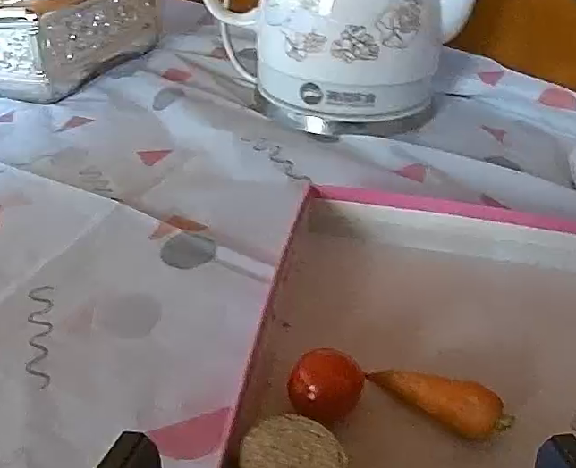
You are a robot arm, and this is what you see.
Compute the depth of point (402, 363) in camera coordinates.
Answer: Approx. 0.227 m.
Which one's further back, point (13, 140) or point (451, 46)?
Answer: Point (451, 46).
I need to know: is point (52, 358) nearer the camera than point (445, 93) is? (Y/N)
Answer: Y.
What distance is there between point (360, 196) and point (52, 358)?
Answer: Approx. 0.176 m.
Please compute the straight-line distance between point (402, 363) and point (451, 46).
Answer: Approx. 0.382 m.
Compute the depth of point (526, 235) in camera coordinates.
Answer: Approx. 0.278 m.
